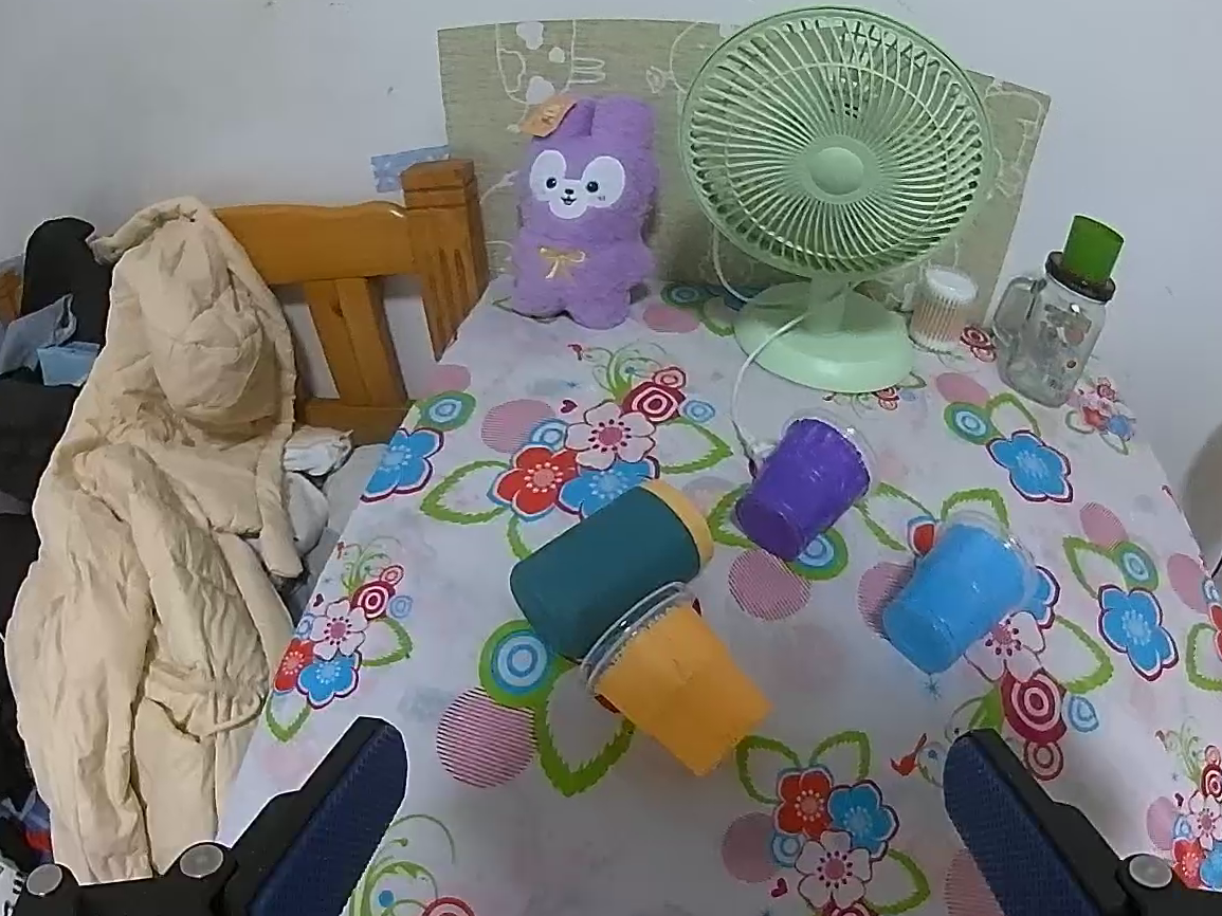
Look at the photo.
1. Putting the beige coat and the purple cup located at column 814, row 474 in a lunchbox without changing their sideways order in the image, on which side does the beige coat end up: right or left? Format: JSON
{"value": "left"}
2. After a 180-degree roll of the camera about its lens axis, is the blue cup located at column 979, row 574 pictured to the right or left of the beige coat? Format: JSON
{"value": "left"}
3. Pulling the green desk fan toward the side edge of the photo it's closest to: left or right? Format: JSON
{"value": "right"}
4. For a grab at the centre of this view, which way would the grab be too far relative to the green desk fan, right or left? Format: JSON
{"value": "left"}
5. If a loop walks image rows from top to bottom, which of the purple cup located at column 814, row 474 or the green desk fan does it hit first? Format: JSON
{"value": "the green desk fan"}
